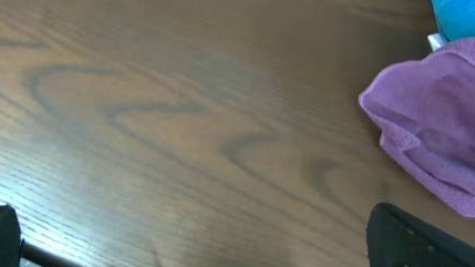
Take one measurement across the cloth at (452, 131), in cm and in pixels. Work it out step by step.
Physical span ≈ 17.1 cm
Edge pixels: (452, 42), (452, 206)
Apparent span = 206 - 42 = 164 px
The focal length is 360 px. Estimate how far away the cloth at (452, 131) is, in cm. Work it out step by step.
Distance from the camera = focal length × physical span / apparent span = 360 × 17.1 / 164 = 37.5 cm
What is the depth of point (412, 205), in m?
0.384
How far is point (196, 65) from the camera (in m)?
0.413
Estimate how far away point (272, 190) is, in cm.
38.5
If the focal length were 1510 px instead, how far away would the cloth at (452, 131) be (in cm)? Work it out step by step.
Distance from the camera = focal length × physical span / apparent span = 1510 × 17.1 / 164 = 157.4 cm
